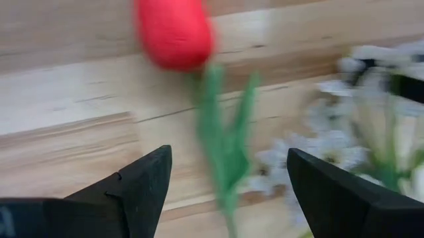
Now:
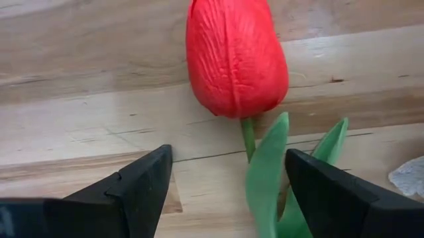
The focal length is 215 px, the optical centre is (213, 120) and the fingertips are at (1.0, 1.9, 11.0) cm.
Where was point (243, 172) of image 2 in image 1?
[194, 126]
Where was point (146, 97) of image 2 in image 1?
[107, 67]
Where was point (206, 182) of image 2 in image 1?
[165, 137]
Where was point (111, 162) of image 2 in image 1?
[80, 128]
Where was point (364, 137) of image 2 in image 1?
[276, 91]
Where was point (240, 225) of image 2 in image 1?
[196, 173]
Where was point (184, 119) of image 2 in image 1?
[140, 85]
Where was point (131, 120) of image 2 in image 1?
[96, 88]
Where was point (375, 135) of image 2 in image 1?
[285, 89]
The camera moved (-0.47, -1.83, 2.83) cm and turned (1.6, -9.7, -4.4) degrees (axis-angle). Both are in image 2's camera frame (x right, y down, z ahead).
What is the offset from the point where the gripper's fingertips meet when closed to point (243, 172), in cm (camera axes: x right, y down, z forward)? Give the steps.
Match in image 1: (194, 126)
Lens distortion: small
With the camera's turn undone = (194, 126) rotated by (-1.6, 9.7, 4.4) degrees = (230, 132)
Shift in y = 132 − 172 = -40 px
Pixels from centre = 132 − 120 = 12 px
Depth = (focal length × move down − pixels from centre × move ahead) / shift = (215 × (-1.83) − 12 × 2.83) / (-40) = (-393.45 − 33.96) / (-40) = -427.41 / (-40) = 10.7 cm
Right of the camera = (x − centre x) × depth / focal length = (243 − 213) × 10.7 / 215 = 1.5 cm
Down from the camera = (y − centre y) × depth / focal length = (172 − 120) × 10.7 / 215 = 2.6 cm
Offset = (right, down, depth) − fingertips = (1.5, 2.6, 10.7) − (1.0, 1.9, 11.0) = (0.5, 0.7, -0.3) cm
Would the fingertips close on that exact spot? yes
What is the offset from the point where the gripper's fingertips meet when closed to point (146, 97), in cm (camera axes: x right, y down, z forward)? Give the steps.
Match in image 1: (107, 67)
Lens distortion: small
With the camera's turn undone = (107, 67) rotated by (-1.6, 9.7, 4.4) degrees = (153, 70)
Shift in y = 70 − 97 = -27 px
Pixels from centre = 70 − 120 = -50 px
Depth = (focal length × move down − pixels from centre × move ahead) / shift = (215 × (-1.83) − (-50) × 2.83) / (-27) = (-393.45 − (-141.5)) / (-27) = -251.95 / (-27) = 9.3 cm
Right of the camera = (x − centre x) × depth / focal length = (146 − 213) × 9.3 / 215 = -2.9 cm
Down from the camera = (y − centre y) × depth / focal length = (97 − 120) × 9.3 / 215 = -1.0 cm
Offset = (right, down, depth) − fingertips = (-2.9, -1.0, 9.3) − (1.0, 1.9, 11.0) = (-3.9, -2.9, -1.7) cm
Would the fingertips close on that exact spot? no
